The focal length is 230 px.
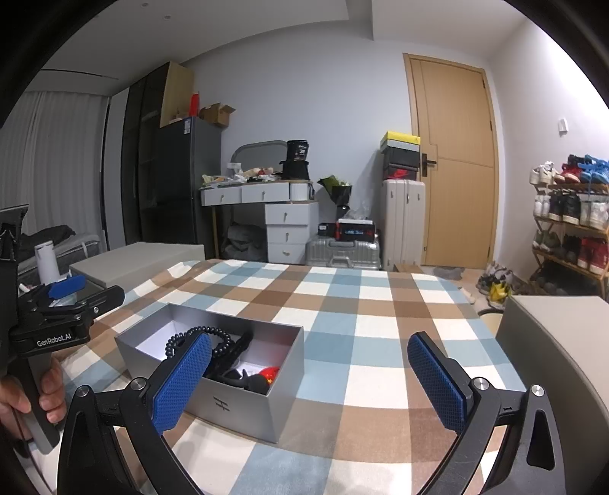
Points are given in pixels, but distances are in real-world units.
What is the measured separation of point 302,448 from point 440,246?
220.4 centimetres

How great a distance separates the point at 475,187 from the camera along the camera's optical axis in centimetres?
170.7

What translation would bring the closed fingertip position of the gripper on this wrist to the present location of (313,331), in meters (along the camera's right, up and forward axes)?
(0.003, -0.059, 0.198)

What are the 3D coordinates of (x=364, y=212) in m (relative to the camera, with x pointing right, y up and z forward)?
(0.394, 0.383, 1.674)

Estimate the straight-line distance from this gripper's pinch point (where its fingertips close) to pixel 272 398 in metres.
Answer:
0.063

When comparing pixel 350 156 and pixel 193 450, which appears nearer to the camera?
pixel 193 450

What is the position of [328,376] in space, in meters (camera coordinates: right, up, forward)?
(0.019, -0.123, 0.237)

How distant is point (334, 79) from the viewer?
1.696 meters

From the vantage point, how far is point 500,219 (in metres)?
1.701

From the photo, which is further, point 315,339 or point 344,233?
point 344,233

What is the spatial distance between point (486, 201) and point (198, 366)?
244.7 cm

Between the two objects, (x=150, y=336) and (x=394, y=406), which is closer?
(x=394, y=406)

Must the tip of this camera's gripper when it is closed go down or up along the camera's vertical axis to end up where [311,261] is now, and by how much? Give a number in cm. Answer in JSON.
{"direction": "up", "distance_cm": 5.5}

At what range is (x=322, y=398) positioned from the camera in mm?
205

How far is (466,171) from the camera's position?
5.546ft

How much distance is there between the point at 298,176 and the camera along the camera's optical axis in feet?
5.533

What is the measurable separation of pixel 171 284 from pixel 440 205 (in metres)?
2.113

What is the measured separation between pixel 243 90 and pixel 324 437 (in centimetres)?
271.4

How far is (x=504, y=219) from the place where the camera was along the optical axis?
5.464ft

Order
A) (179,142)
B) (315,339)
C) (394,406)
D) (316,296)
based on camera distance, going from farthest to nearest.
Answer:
1. (179,142)
2. (316,296)
3. (315,339)
4. (394,406)

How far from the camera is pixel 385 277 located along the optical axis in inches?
21.14

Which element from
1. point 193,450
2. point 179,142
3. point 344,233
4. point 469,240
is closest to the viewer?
point 193,450

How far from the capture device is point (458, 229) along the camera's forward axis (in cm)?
186.8

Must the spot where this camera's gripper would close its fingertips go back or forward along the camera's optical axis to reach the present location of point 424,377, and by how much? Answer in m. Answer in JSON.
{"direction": "back", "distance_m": 0.044}

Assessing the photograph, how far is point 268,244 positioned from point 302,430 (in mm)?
1714

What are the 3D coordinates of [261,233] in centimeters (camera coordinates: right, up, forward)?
(-44.2, 28.1, 206.3)

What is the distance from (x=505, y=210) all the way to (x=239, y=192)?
2.434 m
